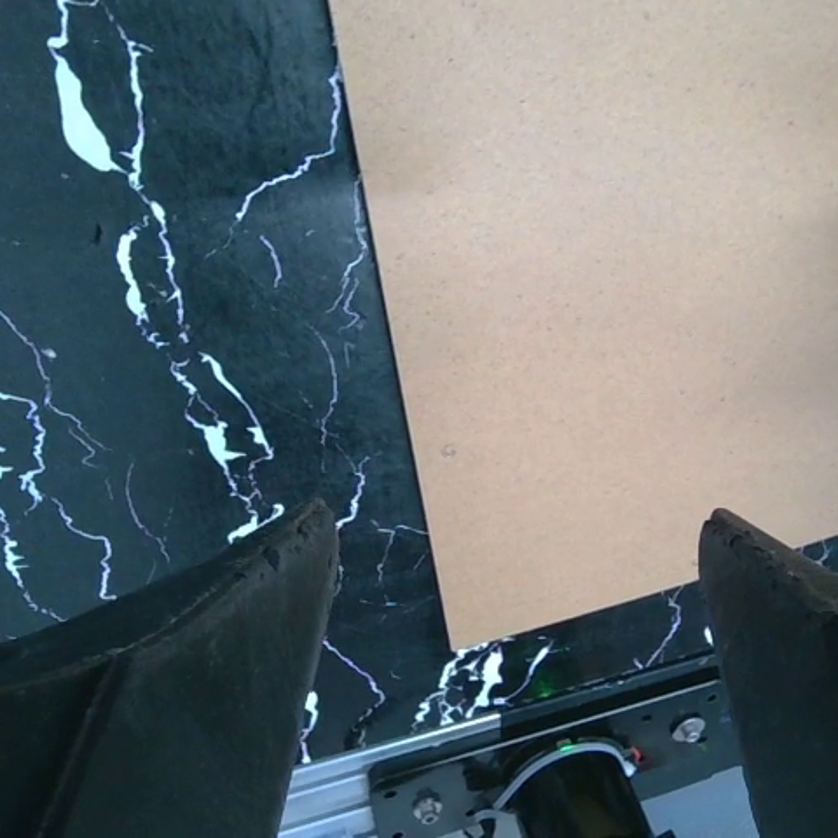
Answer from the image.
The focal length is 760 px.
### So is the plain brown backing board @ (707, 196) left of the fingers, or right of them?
Right.

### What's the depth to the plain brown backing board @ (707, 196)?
250 mm.

